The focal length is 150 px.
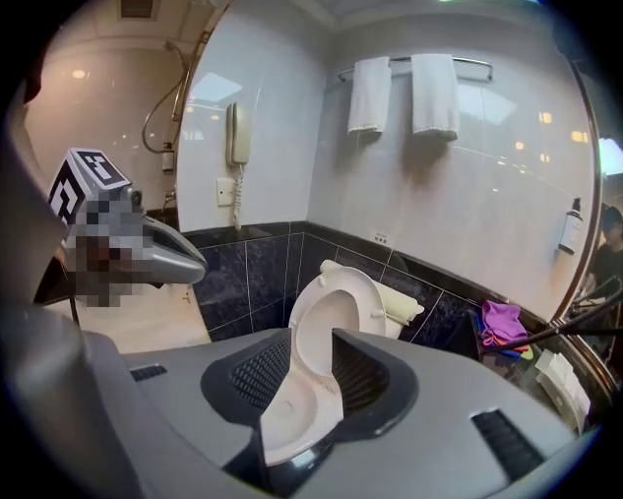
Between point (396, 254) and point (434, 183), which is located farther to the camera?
point (396, 254)

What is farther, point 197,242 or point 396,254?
point 396,254

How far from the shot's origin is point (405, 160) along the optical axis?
42.2cm

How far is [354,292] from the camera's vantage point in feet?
1.423

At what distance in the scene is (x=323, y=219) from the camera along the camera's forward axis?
717mm

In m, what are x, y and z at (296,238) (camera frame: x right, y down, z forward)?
(-0.079, -0.058, 0.793)

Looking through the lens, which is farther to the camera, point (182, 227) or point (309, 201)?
point (309, 201)

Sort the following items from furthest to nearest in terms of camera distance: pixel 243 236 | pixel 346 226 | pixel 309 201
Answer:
pixel 309 201 > pixel 346 226 > pixel 243 236

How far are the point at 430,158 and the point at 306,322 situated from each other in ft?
2.436

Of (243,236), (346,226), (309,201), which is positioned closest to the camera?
(243,236)

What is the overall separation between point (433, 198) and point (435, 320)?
0.440 meters

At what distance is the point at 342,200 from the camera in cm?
62.7

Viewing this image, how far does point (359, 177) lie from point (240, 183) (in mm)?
446

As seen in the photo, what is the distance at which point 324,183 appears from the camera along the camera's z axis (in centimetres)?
67.1

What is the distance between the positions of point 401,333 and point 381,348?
64.8cm

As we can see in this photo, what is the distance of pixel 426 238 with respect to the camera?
0.428 m

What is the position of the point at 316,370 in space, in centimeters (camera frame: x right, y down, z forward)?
(1.9, 48.2, 48.8)

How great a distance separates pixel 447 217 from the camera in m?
0.371

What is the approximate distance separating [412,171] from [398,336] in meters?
0.580

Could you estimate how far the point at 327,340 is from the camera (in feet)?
1.617

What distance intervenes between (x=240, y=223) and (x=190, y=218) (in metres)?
0.181

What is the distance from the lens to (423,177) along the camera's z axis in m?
0.398

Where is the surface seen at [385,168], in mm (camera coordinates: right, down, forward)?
(269, -298, 477)
